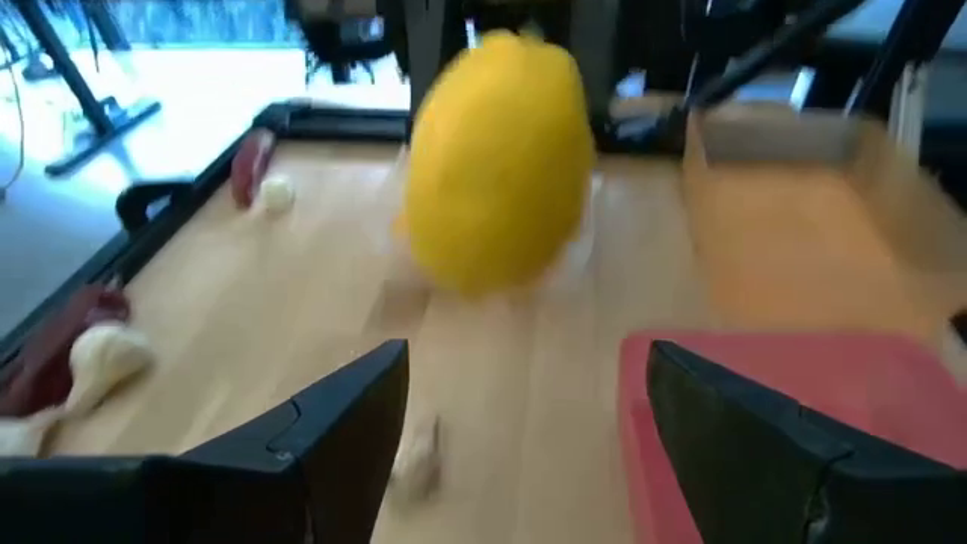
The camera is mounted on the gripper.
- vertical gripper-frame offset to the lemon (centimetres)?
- 5 centimeters up.
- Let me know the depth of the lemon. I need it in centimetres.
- About 11 centimeters.
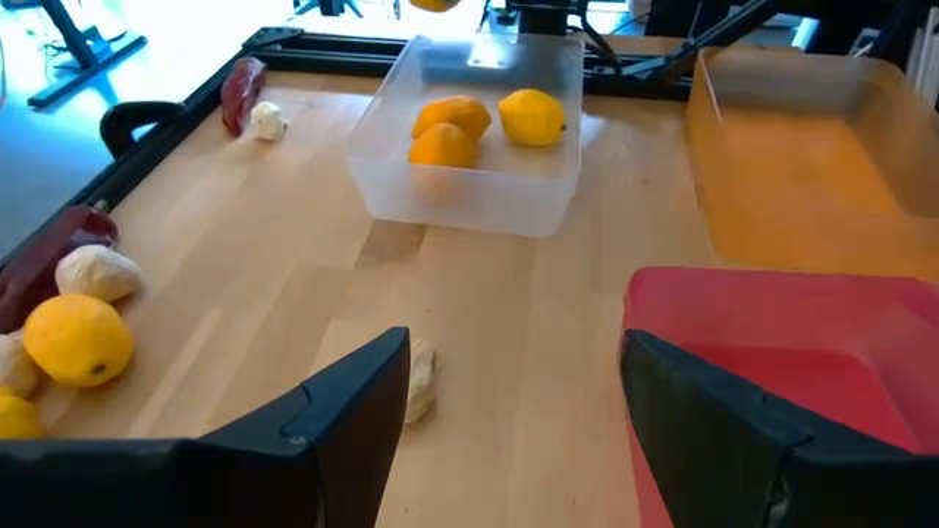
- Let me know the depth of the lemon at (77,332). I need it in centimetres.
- About 29 centimeters.
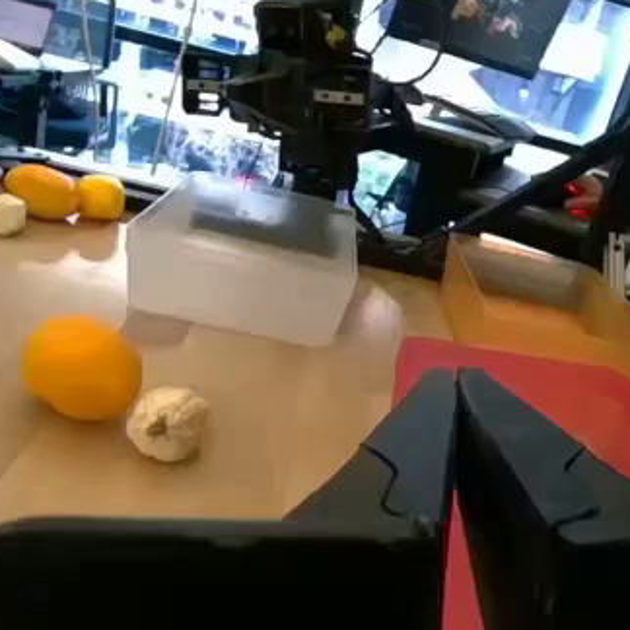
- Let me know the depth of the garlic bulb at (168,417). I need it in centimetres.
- About 34 centimeters.
